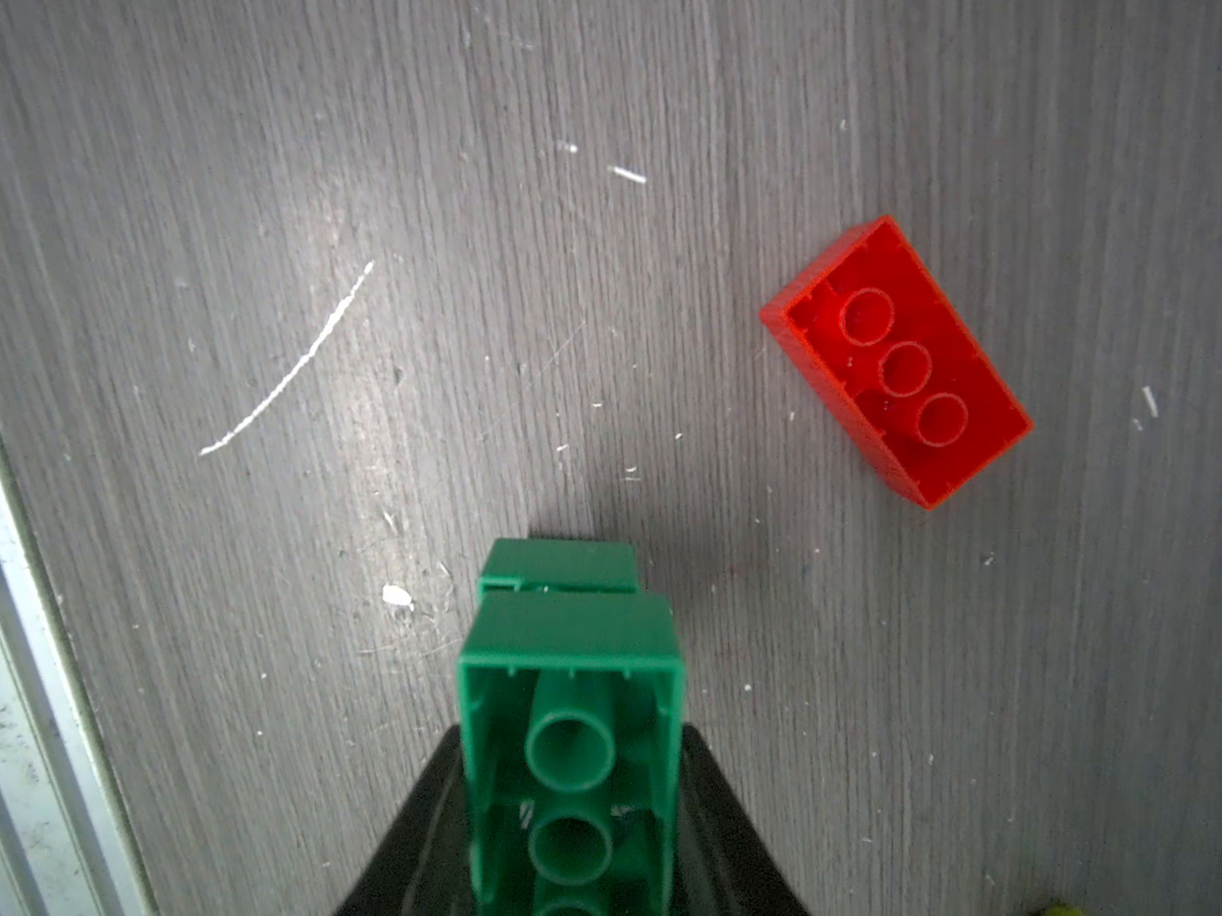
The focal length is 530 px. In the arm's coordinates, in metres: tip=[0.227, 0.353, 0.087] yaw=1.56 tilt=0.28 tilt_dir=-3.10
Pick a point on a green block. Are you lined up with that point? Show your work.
Green block: pixel (570, 663)
Where the gripper would land: (588, 750)
Offset right in the image ≈ -0.002 m
Offset up in the image ≈ 0.027 m
Image right, in the arm's axes = (cos(yaw), sin(yaw)) = (cos(1.56), sin(1.56)) = (0.011, 1.000)
Image up, in the arm's axes = (-sin(yaw), cos(yaw)) = (-1.000, 0.011)
Move = offset right * image right + offset up * image up = -0.002 * (0.011, 1.000) + 0.027 * (-1.000, 0.011) = (-0.027, -0.002) m
New position = tip + move = (0.227, 0.353) + (-0.027, -0.002) = (0.200, 0.351) m
Length of the move = sqrt((-0.027)^2 + (-0.002)^2) = 0.027 m
Lined up (within 0.02 m)? 0.027 >= 0.02, so no
